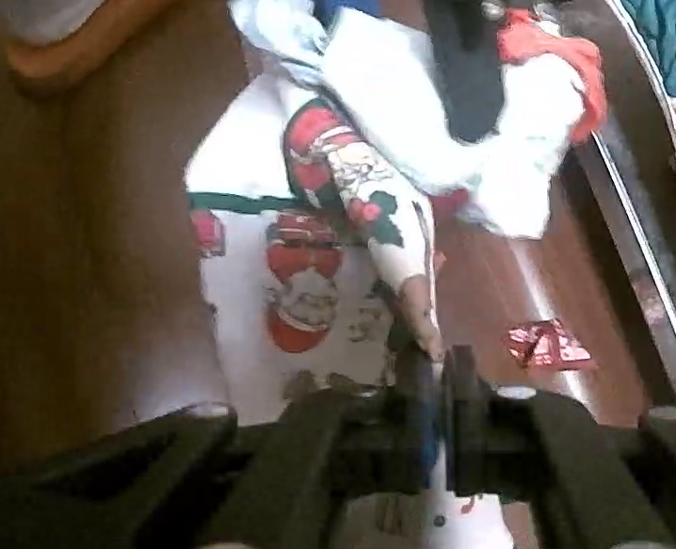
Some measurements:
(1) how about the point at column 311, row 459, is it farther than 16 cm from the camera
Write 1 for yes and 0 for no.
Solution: 0
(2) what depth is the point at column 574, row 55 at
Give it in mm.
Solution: 220
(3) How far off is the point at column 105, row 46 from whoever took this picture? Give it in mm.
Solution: 489
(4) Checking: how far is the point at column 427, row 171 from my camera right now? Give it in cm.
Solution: 17.6
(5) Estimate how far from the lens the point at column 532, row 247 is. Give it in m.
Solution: 0.539
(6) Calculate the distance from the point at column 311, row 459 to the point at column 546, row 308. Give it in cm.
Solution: 47.6
